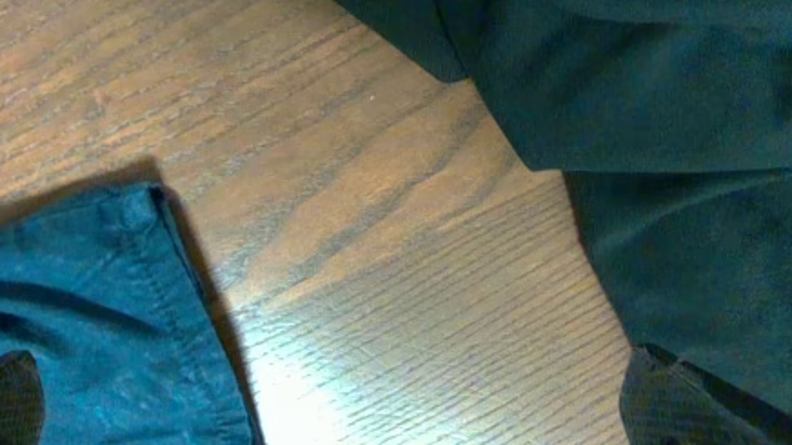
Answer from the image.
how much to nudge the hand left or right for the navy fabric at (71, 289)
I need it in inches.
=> 4.0 in left.
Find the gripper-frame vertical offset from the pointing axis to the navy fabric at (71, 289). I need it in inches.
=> Shift 2.5 in down.
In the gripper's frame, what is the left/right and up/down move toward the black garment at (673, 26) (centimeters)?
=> Move 12.1 cm right and 3.5 cm up.
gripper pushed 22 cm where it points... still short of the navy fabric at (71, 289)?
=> No
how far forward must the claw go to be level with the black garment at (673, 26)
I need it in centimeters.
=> Roughly 13.9 cm.
